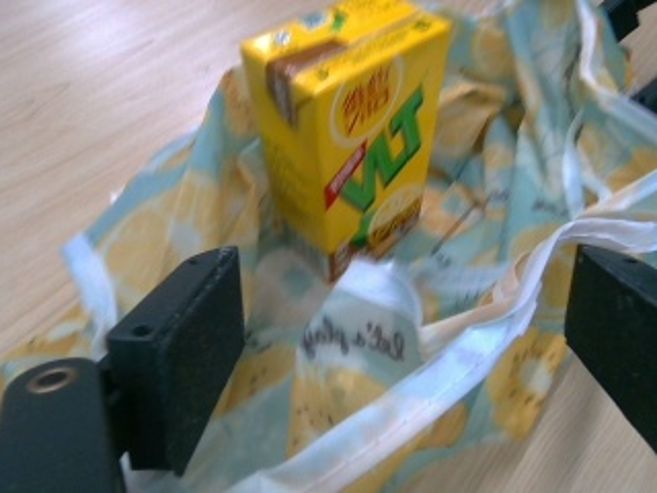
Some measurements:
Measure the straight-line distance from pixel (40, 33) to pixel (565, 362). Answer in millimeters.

~438 mm

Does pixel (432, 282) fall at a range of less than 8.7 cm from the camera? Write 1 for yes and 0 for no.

0

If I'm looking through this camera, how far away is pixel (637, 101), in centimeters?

~19.0 cm

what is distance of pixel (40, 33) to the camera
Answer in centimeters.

~36.9 cm

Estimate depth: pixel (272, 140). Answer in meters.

~0.169 m

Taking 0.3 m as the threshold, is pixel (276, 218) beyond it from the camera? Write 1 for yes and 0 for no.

0

